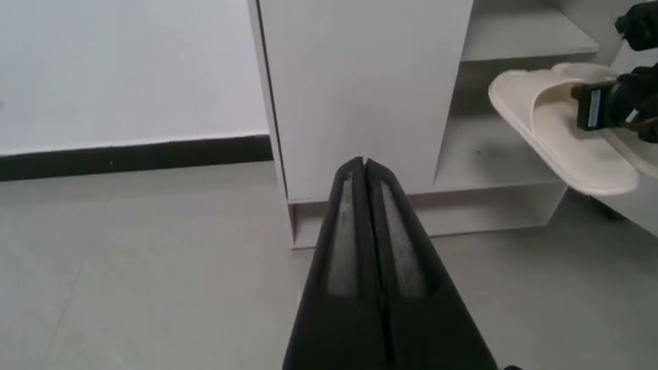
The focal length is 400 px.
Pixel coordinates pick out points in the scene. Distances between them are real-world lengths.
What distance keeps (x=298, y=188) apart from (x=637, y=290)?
0.521m

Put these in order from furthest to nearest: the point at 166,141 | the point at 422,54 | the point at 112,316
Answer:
the point at 166,141
the point at 112,316
the point at 422,54

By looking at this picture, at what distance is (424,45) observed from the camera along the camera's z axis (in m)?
0.395

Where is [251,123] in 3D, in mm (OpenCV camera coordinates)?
(-133, -105, 690)

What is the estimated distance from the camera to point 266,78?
0.403 meters

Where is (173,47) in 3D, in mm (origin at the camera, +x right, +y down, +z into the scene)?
(-230, -202, 590)

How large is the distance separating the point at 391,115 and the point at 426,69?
63 millimetres

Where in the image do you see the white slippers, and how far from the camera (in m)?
[561,117], 0.344 m

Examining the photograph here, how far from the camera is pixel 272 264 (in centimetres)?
60.4

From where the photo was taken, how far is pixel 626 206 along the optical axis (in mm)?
493

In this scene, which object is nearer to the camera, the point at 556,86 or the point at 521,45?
the point at 556,86

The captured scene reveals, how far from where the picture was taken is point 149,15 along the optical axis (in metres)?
0.558

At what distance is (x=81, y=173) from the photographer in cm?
70.9

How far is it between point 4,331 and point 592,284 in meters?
0.843

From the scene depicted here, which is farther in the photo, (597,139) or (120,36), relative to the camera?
(120,36)

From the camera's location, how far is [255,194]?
0.685m

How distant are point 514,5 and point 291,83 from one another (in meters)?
0.364

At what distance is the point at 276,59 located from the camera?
0.388 m
